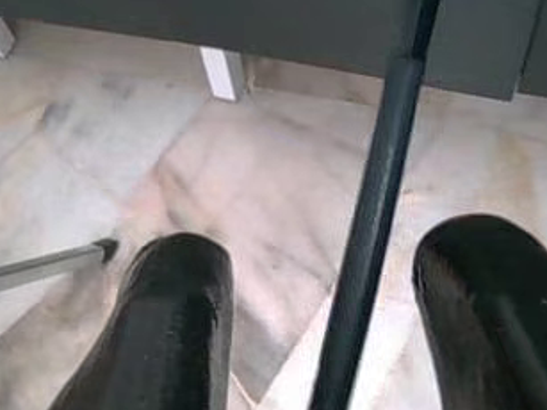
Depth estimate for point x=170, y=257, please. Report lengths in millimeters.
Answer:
92
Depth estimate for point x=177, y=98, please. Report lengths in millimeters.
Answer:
1052
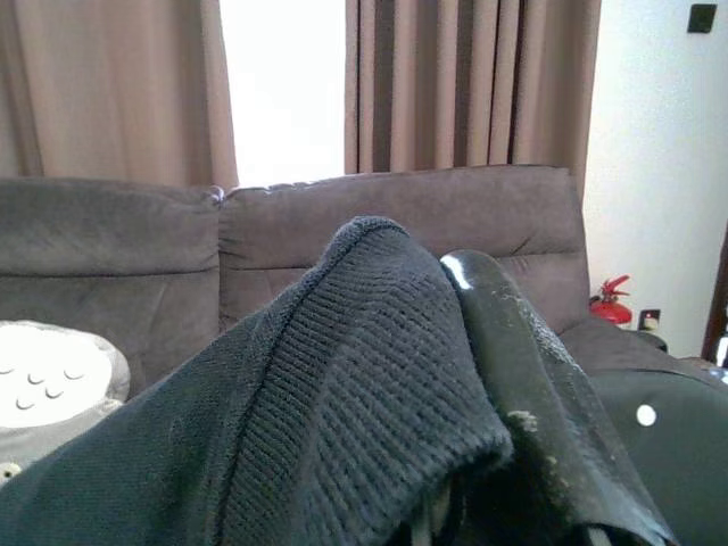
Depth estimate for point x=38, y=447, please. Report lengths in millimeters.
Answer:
690
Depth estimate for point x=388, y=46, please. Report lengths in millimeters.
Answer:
1151
